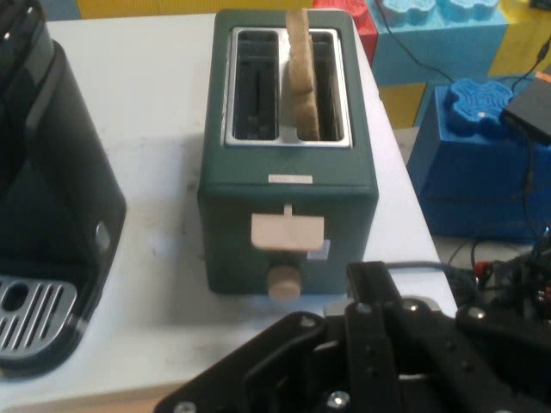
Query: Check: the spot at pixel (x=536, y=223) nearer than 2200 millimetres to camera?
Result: yes
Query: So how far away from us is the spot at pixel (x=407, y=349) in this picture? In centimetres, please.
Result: 12.8
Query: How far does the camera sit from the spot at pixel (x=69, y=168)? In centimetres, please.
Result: 40.3
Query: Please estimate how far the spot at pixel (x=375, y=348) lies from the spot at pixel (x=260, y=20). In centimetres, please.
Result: 41.8
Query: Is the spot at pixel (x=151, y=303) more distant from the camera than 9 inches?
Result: yes
